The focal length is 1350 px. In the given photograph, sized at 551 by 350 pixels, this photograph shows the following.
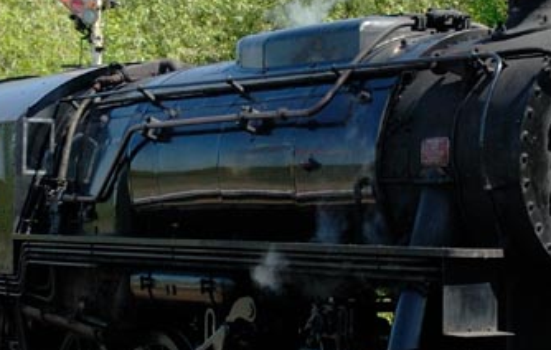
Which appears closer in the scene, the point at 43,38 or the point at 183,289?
the point at 183,289

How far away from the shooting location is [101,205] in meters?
11.3

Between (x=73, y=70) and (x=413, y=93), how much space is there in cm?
578

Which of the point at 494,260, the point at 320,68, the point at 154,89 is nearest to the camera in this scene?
the point at 494,260

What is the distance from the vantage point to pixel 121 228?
11002 mm

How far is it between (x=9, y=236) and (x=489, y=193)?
18.9 ft

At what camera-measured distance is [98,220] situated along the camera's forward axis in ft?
37.3

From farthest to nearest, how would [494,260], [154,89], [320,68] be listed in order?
[154,89] → [320,68] → [494,260]

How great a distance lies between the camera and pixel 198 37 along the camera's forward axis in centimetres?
2136

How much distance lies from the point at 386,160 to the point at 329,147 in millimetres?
509

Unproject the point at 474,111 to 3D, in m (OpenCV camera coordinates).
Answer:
(1.16, -0.37, 7.93)

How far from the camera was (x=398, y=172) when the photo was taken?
331 inches

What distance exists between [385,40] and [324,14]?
15.3 ft

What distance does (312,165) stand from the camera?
890 cm

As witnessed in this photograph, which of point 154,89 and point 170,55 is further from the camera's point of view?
point 170,55

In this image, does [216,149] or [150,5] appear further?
[150,5]

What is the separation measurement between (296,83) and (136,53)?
12.3m

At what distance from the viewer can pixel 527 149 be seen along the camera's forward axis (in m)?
7.56

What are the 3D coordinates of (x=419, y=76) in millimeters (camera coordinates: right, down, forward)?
(907, -615, 8511)

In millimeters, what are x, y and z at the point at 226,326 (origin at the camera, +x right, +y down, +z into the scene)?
(-341, 1057, 9382)

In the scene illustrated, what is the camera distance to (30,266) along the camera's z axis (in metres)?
11.9

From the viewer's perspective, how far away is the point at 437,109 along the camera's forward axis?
8.22 meters

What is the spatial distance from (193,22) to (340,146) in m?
13.4
